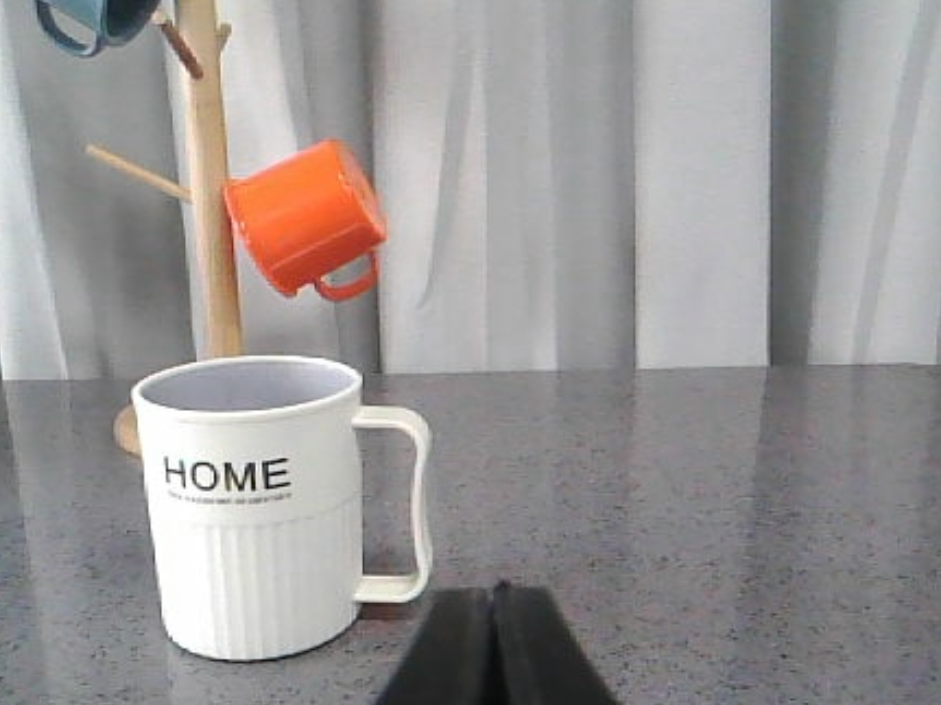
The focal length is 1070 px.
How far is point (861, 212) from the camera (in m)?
0.746
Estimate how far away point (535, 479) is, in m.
0.569
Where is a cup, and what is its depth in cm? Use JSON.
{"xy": [258, 509], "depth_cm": 37.4}
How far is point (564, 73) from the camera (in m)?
0.725
